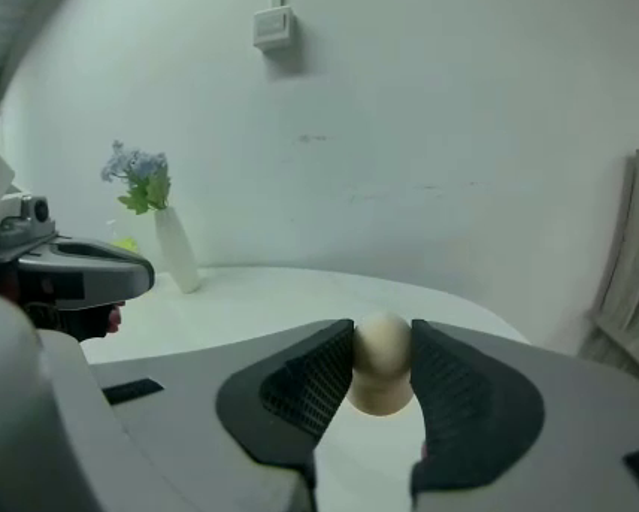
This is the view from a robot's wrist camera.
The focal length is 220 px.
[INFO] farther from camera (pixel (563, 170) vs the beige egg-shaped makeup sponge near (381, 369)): Pixel (563, 170).
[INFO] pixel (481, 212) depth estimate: 0.46 m.
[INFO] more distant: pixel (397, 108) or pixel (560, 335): Pixel (560, 335).
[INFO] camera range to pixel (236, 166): 0.56 m.
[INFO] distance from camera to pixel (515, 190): 0.41 m.
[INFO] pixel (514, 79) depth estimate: 0.29 m.
